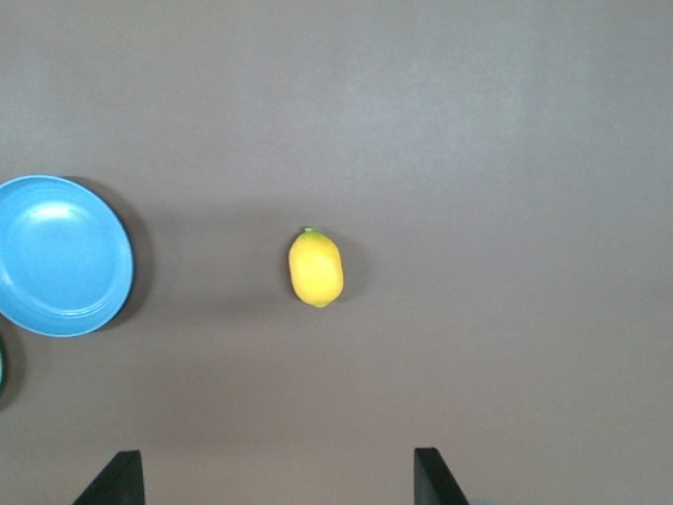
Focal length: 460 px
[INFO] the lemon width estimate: 5.9 cm
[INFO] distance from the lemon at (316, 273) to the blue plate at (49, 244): 34.4 cm
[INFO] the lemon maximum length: 9.4 cm
